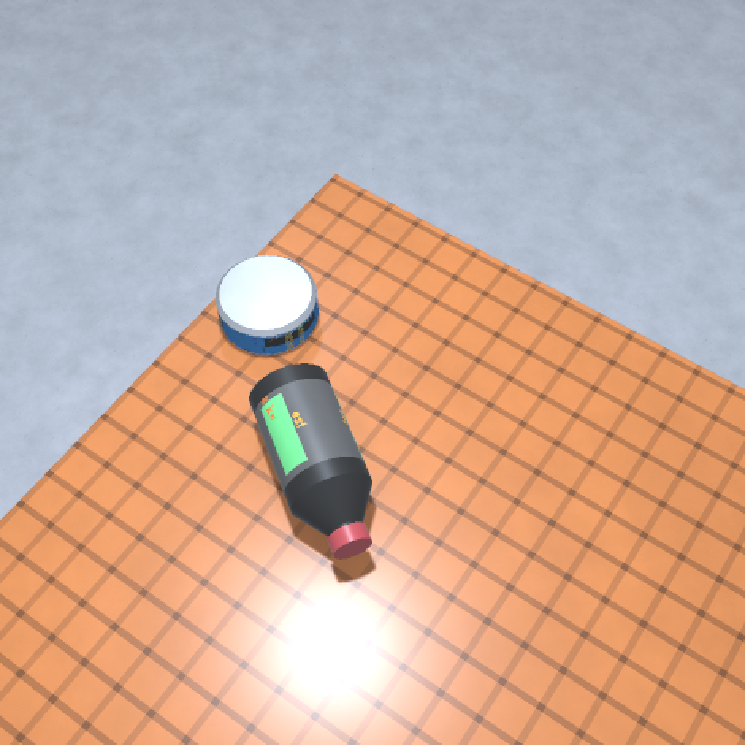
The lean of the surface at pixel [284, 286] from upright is 90°.
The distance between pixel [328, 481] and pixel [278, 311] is 17.8 cm.
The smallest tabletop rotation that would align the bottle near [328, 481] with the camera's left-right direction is 69°.
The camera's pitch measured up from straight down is 33°.
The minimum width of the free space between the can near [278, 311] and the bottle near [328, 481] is 5.3 cm.
